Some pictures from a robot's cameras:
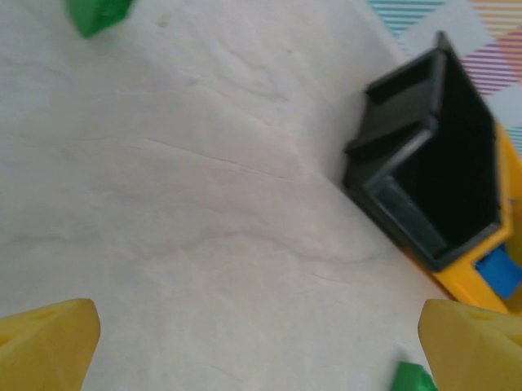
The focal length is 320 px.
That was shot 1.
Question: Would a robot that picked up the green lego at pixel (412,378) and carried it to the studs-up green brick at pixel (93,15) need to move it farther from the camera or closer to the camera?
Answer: Closer

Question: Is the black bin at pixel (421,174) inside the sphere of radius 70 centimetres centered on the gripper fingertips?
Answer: Yep

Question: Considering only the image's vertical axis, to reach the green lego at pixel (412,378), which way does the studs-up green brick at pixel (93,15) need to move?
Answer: Down

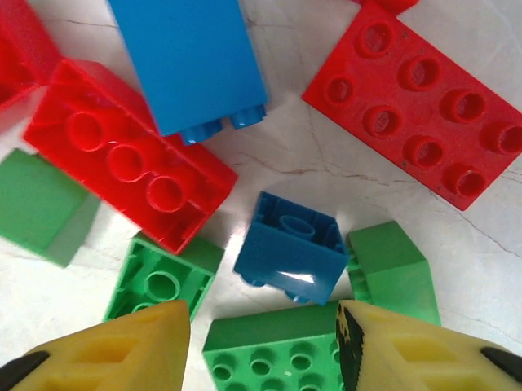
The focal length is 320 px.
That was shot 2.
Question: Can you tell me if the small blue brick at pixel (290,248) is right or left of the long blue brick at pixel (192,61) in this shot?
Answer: Right

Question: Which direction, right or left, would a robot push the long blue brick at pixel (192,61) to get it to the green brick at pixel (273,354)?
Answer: Right

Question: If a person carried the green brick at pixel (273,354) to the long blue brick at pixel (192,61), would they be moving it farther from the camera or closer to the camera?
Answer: Closer

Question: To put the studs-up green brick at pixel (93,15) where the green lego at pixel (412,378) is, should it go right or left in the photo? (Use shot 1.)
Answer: Right

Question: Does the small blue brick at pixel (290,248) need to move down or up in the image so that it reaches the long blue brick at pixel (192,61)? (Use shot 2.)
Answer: Up

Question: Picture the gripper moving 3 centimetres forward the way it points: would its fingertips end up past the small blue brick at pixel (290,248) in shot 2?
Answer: Yep

